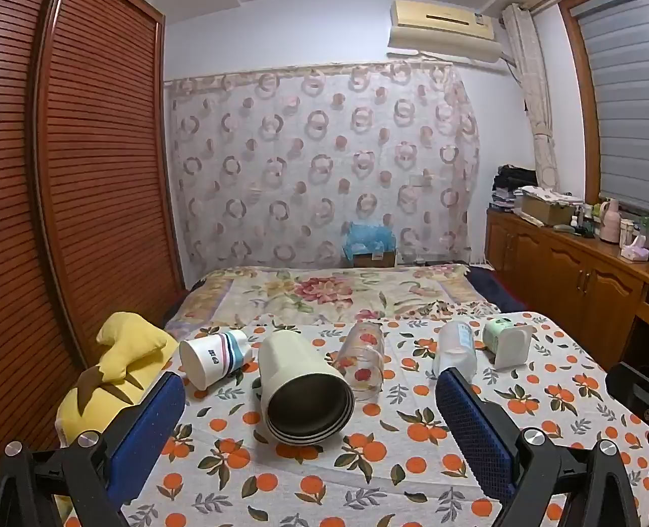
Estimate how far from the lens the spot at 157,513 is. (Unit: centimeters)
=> 18.0 centimeters
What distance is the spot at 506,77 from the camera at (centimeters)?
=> 187.7 centimeters
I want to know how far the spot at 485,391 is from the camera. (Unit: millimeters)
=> 333 millimeters
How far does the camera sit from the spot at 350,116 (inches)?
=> 79.9 inches
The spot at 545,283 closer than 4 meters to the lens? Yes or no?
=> yes
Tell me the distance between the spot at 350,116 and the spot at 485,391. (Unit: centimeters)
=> 208.1 centimeters
